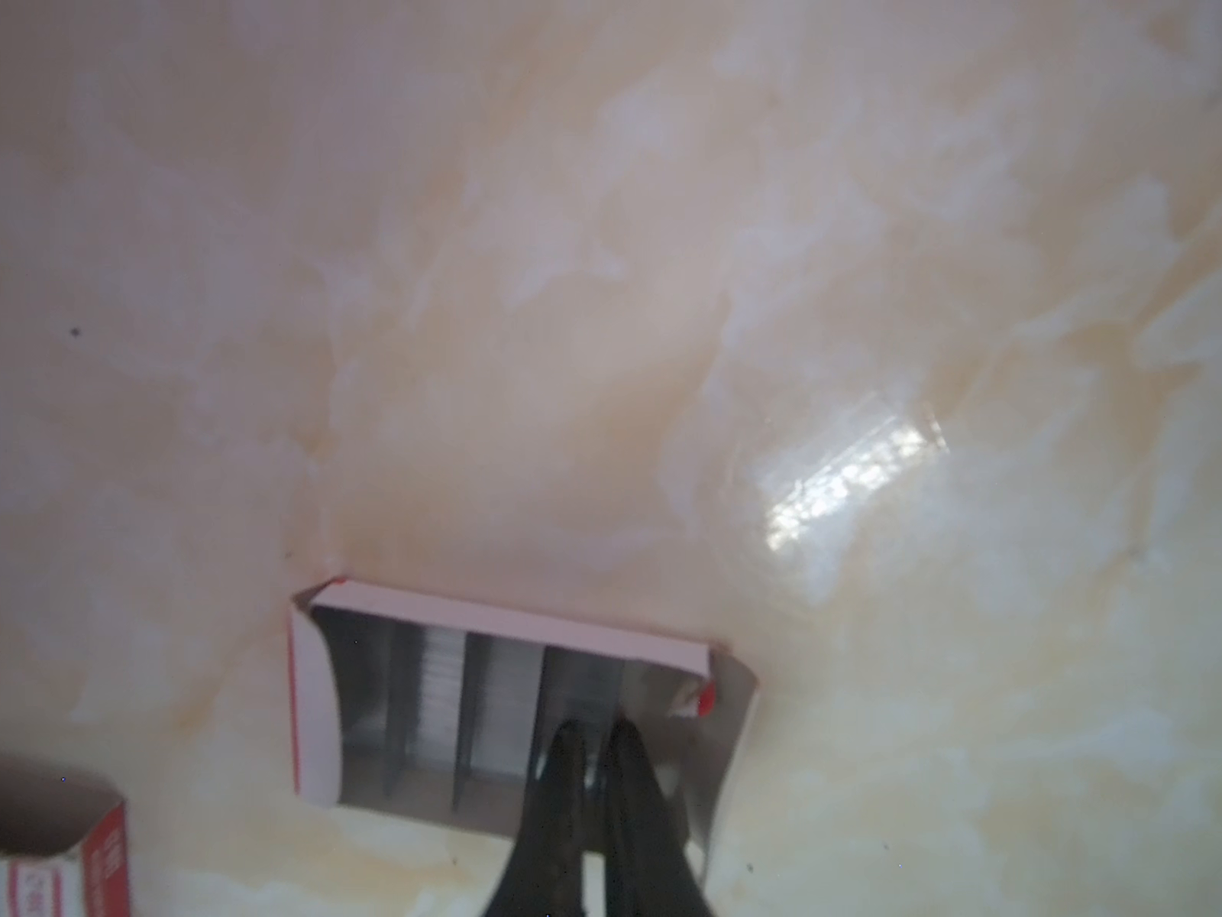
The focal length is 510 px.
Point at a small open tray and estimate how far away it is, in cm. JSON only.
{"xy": [515, 630], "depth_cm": 8.8}
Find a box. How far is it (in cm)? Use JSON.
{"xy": [6, 862], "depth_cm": 9.9}
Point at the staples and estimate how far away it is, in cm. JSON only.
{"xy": [444, 697], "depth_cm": 9.6}
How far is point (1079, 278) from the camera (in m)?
0.07
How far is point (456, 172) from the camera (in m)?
0.07
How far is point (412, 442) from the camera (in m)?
0.08
